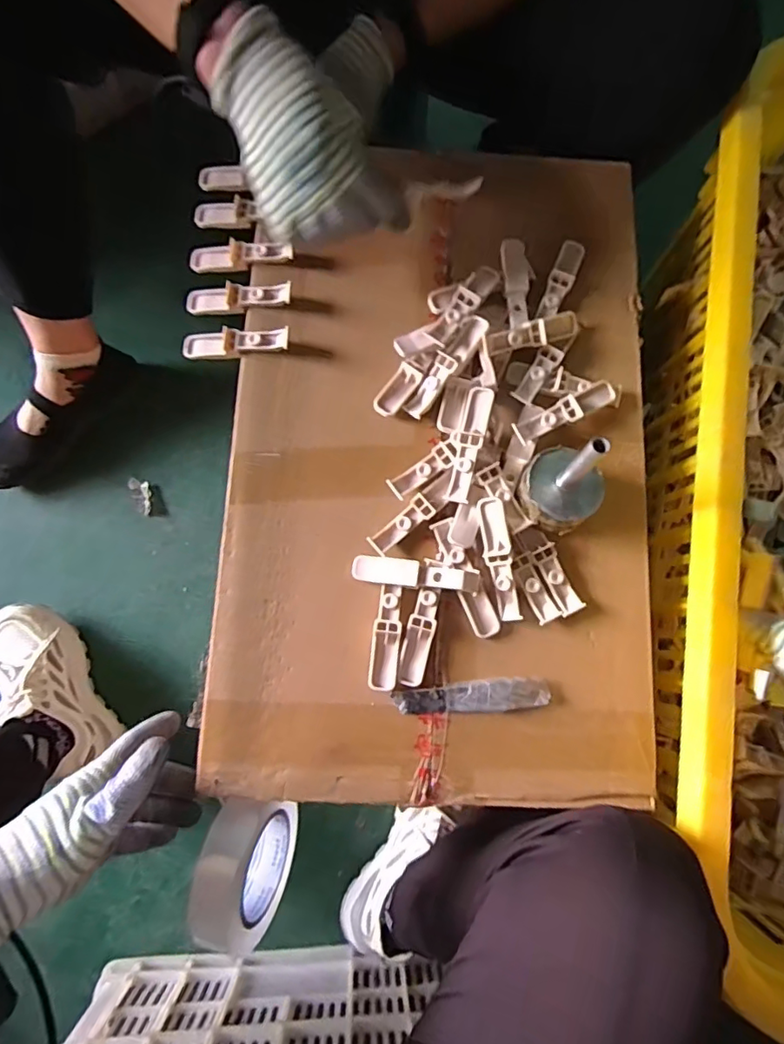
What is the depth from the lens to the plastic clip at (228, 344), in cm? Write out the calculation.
Opposite edges: (182, 344), (289, 343)
Physical size across the line of sight ≈ 9.4 cm
Size in the image = √((289 - 182)² + (344 - 343)²) = 107 px
Focal length ≈ 560 px
Distance = focal length · physical size / size in the image = 560 · 9.4 / 107 = 49.2 cm
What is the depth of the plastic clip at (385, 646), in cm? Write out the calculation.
Opposite edges: (392, 587), (380, 692)
Physical size across the line of sight ≈ 8.4 cm
Size in the image = √((392 - 380)² + (692 - 587)²) = 106 px
Distance = focal length · physical size / size in the image = 560 · 8.4 / 106 = 44.4 cm
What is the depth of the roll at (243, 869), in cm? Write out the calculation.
Opposite edges: (261, 802), (221, 954)
Physical size across the line of sight ≈ 12.8 cm
Size in the image = √((261 - 221)² + (954 - 802)²) = 157 px
Distance = focal length · physical size / size in the image = 560 · 12.8 / 157 = 45.7 cm
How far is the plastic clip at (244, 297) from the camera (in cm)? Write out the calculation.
Opposite edges: (185, 301), (291, 296)
Physical size across the line of sight ≈ 9.4 cm
Size in the image = √((291 - 185)² + (301 - 296)²) = 106 px
Distance = focal length · physical size / size in the image = 560 · 9.4 / 106 = 49.7 cm
